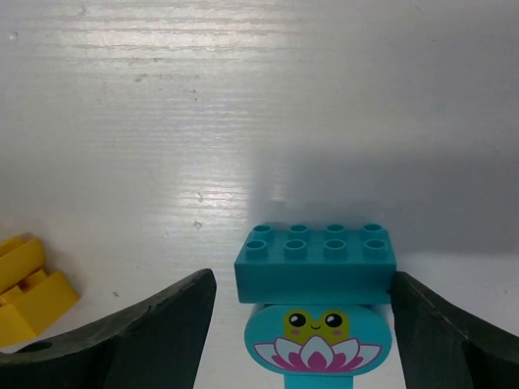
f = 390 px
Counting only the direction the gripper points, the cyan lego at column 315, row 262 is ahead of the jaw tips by 0.7cm.
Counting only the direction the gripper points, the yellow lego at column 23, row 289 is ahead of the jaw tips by 1.3cm.
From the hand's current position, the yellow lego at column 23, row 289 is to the left.
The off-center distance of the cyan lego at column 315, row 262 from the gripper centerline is 0.5cm right.
